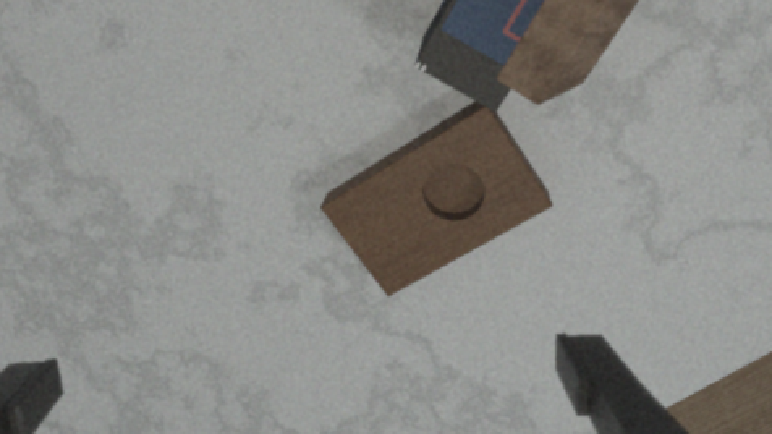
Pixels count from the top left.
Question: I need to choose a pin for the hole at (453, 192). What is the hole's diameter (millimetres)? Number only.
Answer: 27

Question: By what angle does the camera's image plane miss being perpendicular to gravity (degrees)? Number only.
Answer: 25

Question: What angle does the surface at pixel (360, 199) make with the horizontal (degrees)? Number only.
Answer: 0

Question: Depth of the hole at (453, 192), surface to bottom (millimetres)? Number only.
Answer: 9

